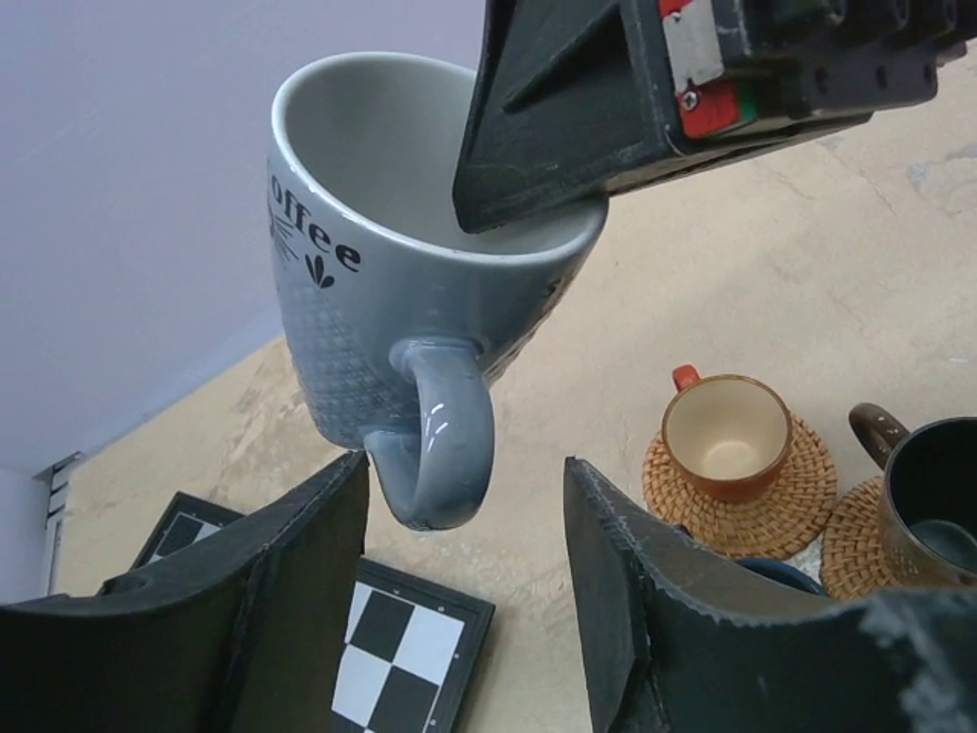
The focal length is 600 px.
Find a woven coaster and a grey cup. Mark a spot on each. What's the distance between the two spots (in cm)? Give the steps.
Woven coaster: at (774, 526), depth ≈ 32.8 cm
Grey cup: at (408, 312), depth ≈ 10.7 cm
Gap in the image plane ≈ 19.5 cm
Depth gap = 32.8 − 10.7 = 22.1 cm
Straight-line distance = √(gap in the image plane² + depth gap²) = √(19.5² + 22.1²) = 29.5 cm
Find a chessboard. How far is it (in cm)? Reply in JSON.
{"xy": [415, 632], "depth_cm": 35.6}
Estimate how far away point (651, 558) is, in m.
0.084
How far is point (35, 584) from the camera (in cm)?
57.7
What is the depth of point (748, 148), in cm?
9.9
